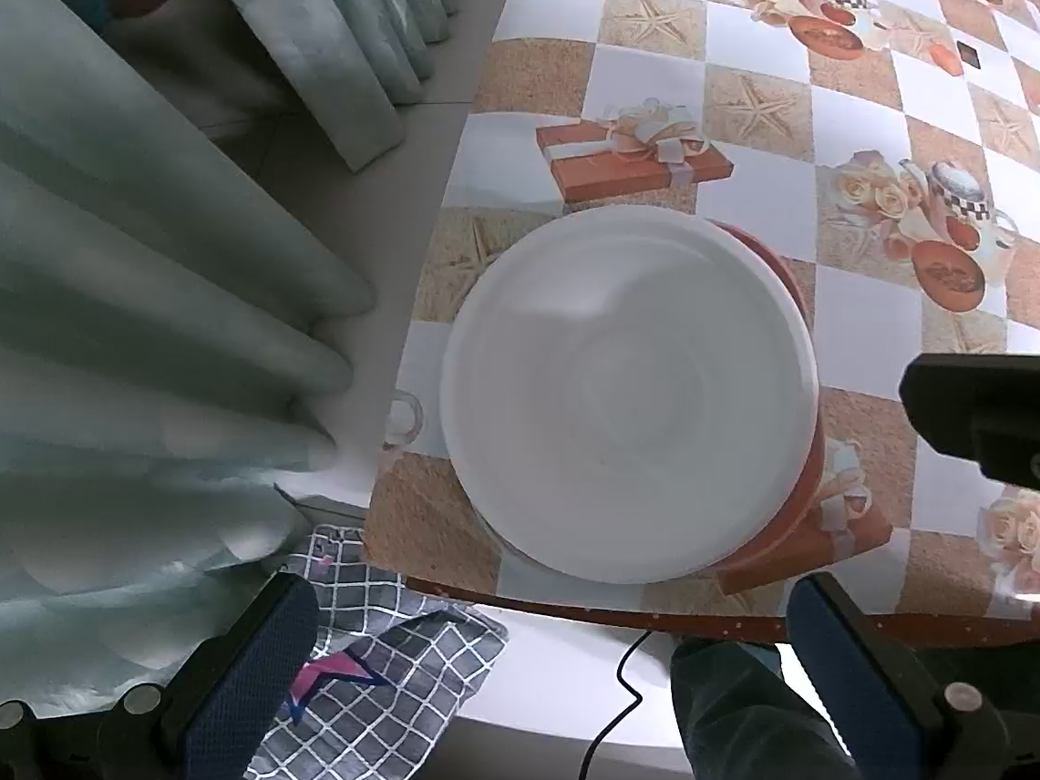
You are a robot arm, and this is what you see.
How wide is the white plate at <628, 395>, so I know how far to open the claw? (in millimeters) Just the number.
133

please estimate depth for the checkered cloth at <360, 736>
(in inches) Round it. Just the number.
23

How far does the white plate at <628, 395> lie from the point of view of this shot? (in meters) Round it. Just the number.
0.23

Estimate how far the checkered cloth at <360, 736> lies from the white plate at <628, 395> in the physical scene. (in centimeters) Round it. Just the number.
61

